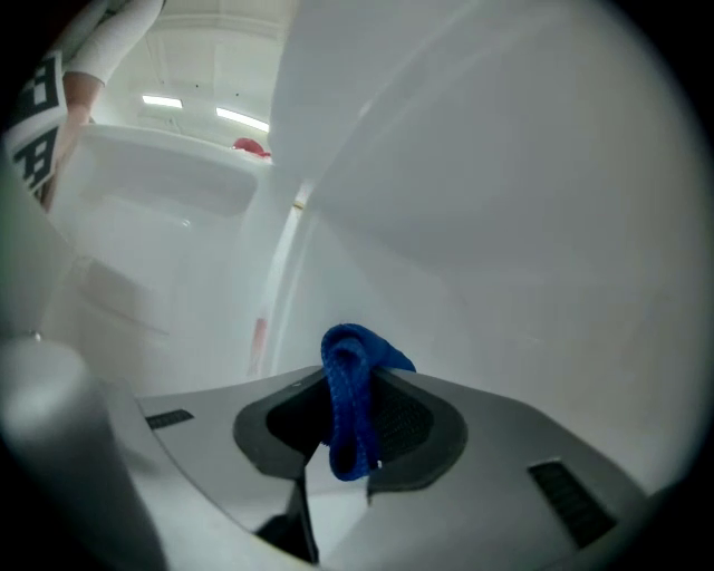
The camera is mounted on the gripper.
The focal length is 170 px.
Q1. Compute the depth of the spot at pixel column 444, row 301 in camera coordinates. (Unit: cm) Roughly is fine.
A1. 16 cm

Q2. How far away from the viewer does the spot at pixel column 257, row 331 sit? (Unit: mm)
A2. 111 mm

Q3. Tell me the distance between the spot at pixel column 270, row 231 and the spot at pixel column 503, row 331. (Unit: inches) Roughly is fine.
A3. 8 in

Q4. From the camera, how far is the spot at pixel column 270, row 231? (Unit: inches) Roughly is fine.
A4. 5 in

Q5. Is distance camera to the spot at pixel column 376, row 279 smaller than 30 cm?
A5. Yes

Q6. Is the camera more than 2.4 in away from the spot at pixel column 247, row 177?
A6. Yes

